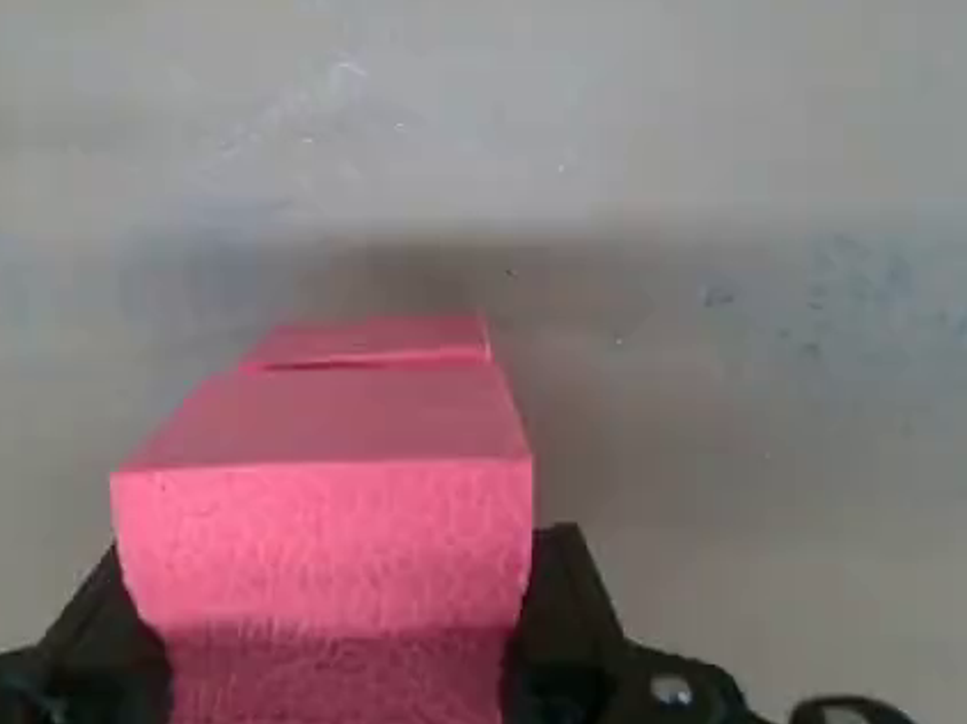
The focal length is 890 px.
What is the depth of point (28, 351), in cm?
27.3
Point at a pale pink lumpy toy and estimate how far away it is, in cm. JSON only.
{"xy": [324, 516], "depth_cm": 11.4}
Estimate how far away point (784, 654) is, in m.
0.278
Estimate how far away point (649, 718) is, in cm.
9.2
